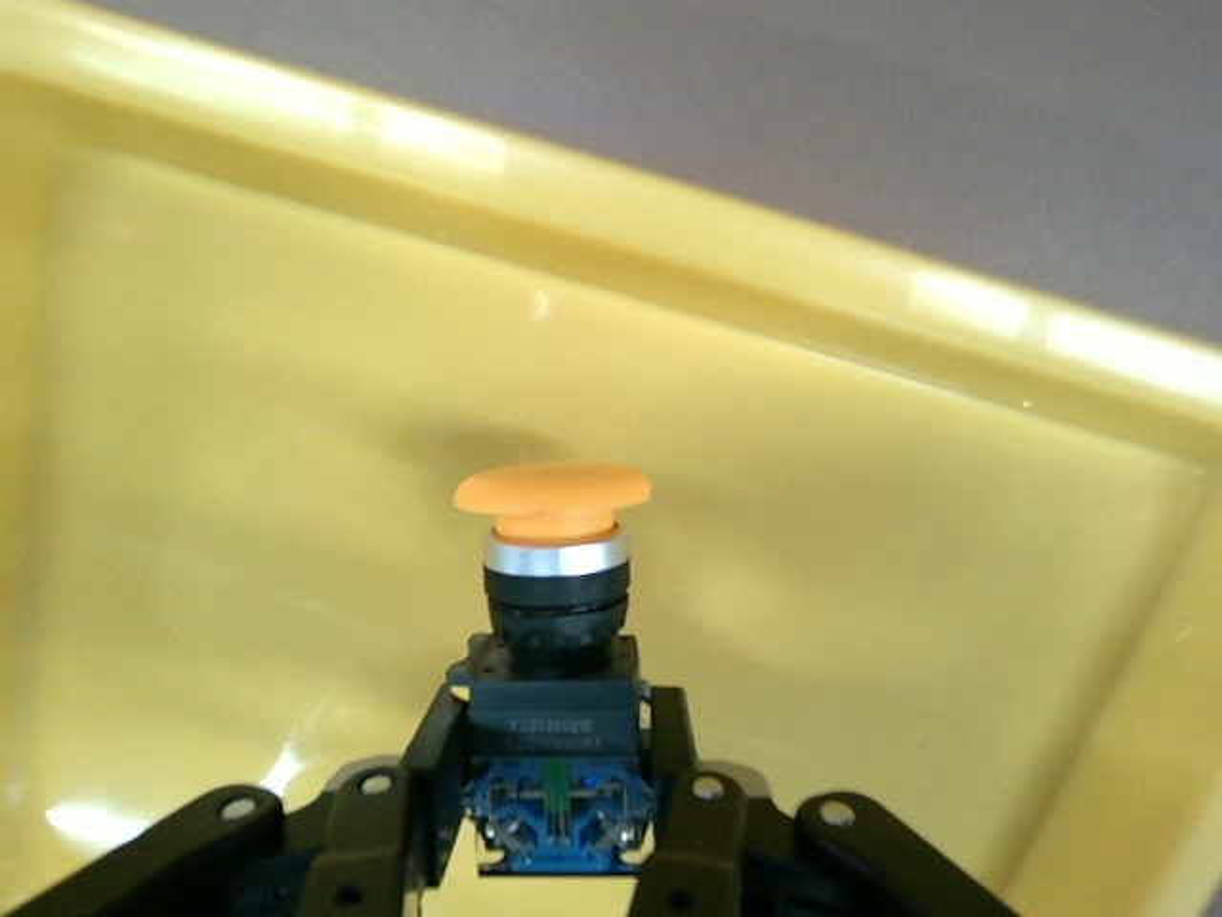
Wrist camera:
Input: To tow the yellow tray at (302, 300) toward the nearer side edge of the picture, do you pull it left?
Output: yes
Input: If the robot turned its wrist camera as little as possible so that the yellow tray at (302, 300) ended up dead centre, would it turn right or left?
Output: left
